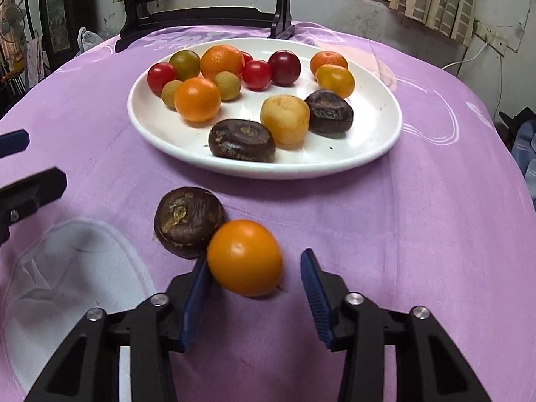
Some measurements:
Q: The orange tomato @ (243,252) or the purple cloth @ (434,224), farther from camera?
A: The purple cloth
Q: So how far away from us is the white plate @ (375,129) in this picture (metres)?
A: 0.179 m
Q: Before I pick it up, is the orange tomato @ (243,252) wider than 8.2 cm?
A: No
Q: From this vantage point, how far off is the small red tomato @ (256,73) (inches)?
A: 8.1 in
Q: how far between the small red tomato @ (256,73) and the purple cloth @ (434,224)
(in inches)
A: 8.1 in
